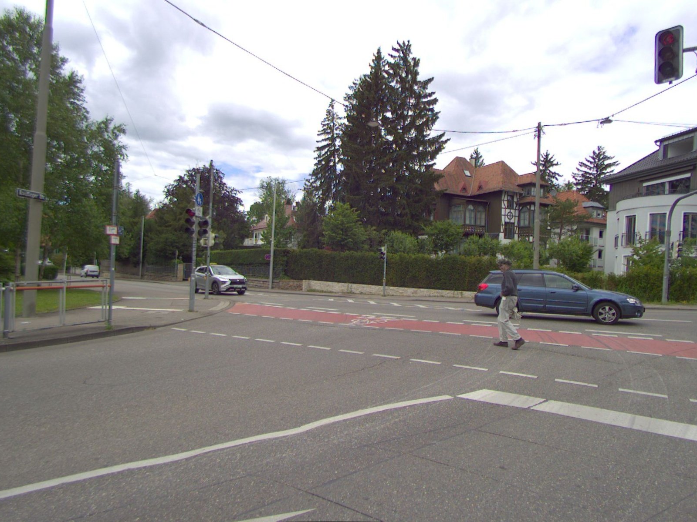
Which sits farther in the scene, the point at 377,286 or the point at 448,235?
the point at 448,235

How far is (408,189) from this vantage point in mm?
42587

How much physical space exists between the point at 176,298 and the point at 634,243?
100 feet

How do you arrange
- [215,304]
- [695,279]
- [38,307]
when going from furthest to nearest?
[695,279] > [215,304] > [38,307]

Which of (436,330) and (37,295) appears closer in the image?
(436,330)

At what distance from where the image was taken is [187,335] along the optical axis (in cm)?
862

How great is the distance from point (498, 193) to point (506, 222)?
11.8 feet

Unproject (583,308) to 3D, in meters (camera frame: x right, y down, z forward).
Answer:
(6.82, 1.33, 12.73)

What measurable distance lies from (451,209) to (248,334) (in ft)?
163

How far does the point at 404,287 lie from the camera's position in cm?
2952

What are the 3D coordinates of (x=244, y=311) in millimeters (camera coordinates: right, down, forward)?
(-3053, 1435, 12467)

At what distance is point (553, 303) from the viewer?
13084mm

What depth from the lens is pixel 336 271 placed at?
32.6m

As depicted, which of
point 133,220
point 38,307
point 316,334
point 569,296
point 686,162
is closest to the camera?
point 316,334

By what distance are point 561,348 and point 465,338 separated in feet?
5.45

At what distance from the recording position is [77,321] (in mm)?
9381

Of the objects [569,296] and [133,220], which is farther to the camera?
[133,220]

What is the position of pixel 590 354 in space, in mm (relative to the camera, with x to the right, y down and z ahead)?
(4051, 1508, 7341)

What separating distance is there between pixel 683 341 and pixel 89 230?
67.0ft

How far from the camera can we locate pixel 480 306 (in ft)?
45.5

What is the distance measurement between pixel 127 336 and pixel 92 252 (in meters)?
15.8

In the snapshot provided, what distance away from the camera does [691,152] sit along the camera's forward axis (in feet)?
107

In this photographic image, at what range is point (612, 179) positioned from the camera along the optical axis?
4064cm
